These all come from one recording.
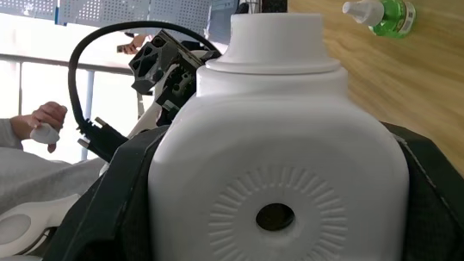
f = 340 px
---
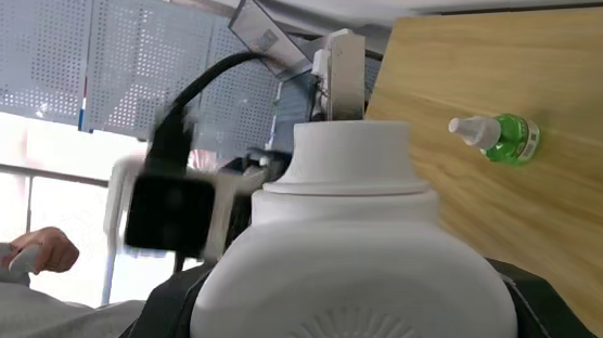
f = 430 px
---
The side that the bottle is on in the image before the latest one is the right.
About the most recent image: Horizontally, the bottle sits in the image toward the right.
